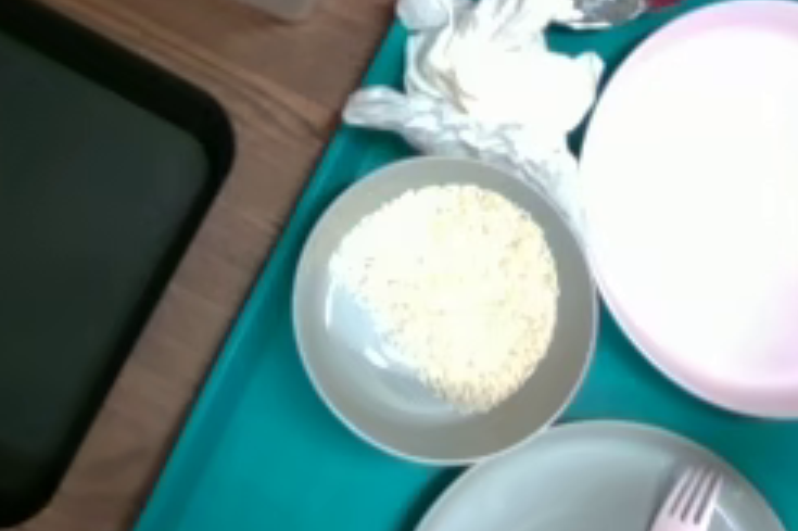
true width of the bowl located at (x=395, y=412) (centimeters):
12.3
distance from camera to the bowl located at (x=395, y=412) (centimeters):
43.6
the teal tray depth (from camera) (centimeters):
44.0
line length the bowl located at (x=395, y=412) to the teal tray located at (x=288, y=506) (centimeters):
6.0
